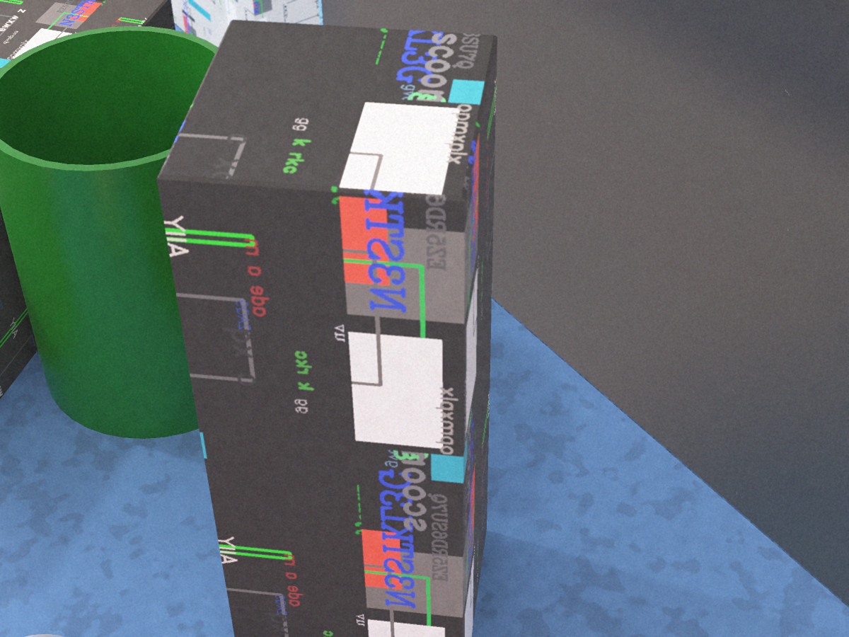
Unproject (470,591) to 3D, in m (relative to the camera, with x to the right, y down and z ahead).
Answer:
(0.013, 0.079, 0.420)

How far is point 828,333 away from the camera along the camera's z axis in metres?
0.571

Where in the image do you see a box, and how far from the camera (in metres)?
(340, 320), 0.329 metres

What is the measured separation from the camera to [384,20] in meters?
0.764

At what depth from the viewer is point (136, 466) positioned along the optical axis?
0.496 meters

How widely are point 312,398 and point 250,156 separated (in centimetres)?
6.5

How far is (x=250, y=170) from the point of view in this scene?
309mm

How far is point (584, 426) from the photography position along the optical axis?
50.7 centimetres

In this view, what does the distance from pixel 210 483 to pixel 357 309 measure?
7.6 centimetres

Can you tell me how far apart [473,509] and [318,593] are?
4.9 centimetres

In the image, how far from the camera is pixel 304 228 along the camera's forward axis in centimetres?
31.2

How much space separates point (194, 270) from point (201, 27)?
6.576 feet

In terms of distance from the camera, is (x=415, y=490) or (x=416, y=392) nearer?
(x=416, y=392)

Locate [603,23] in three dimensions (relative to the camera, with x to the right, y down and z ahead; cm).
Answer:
(7.5, -12.4, 61.0)

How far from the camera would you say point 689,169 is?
0.602 meters

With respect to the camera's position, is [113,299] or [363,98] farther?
[113,299]

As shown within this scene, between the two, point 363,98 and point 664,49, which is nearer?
point 363,98

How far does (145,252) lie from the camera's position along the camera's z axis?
17.79 inches
